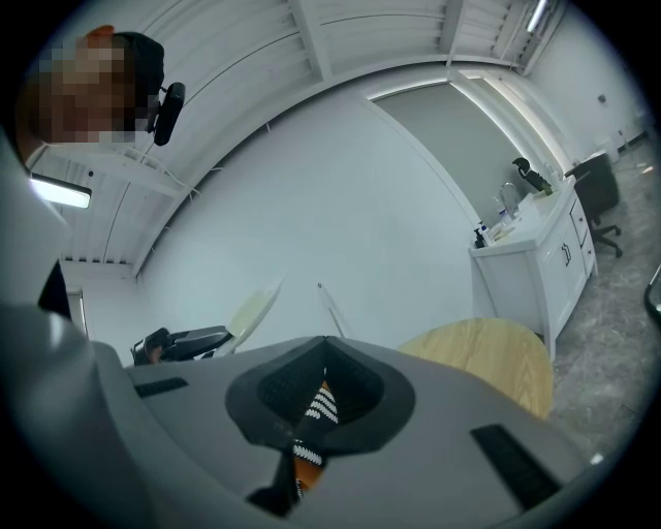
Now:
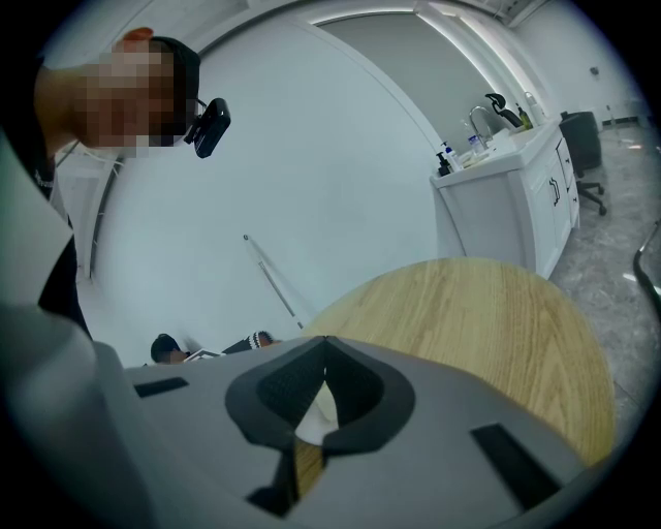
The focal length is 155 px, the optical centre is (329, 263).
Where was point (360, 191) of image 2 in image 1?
[415, 260]
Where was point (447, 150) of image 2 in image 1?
[483, 228]
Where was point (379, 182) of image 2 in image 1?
[429, 253]
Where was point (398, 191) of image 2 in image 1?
[443, 261]
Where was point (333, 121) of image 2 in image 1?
[396, 202]
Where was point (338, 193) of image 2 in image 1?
[398, 260]
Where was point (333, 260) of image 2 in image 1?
[388, 313]
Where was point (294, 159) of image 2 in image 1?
[366, 230]
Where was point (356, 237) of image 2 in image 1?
[409, 296]
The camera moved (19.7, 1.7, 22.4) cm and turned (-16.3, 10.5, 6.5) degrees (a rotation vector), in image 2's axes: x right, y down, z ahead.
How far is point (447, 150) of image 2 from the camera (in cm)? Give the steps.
Match in image 1: (483, 228)
Lens distortion: too large to triangulate
Estimated depth ~ 53.8 cm
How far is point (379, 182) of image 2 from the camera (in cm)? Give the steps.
Match in image 1: (429, 253)
Lens distortion: too large to triangulate
Estimated depth ~ 71.2 cm
